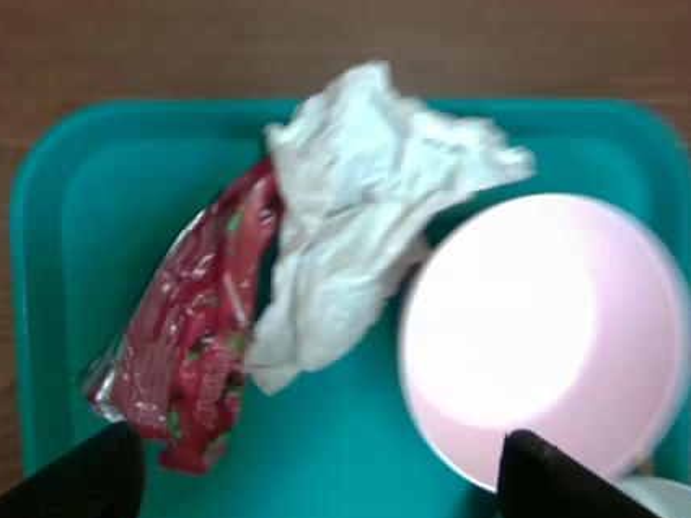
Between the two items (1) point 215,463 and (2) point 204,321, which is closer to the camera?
(2) point 204,321

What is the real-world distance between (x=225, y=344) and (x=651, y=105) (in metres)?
0.234

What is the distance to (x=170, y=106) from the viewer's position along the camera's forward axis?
21.8cm

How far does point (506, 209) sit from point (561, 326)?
8.3cm

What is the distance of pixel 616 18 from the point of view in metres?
0.260

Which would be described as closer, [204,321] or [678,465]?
[204,321]

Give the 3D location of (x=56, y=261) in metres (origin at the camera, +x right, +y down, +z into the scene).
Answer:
(-0.125, 0.001, 0.222)

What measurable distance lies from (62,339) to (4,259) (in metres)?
0.043

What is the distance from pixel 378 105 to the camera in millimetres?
213

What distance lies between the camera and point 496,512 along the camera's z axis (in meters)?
0.260

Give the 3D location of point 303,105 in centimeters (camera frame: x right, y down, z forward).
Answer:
(-1.7, -6.2, 21.5)

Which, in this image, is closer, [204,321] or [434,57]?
[204,321]

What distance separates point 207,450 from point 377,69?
0.171 metres

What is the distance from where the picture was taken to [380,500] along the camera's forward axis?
25.2 centimetres

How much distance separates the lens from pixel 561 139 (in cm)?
25.7

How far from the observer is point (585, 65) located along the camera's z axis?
25.9cm

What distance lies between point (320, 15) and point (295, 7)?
1.1cm

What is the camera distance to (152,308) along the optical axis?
0.210 meters

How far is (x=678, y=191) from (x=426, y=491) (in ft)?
0.612

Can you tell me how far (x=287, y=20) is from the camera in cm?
23.6

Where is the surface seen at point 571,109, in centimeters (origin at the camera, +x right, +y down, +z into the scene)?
(10.2, -6.8, 24.4)
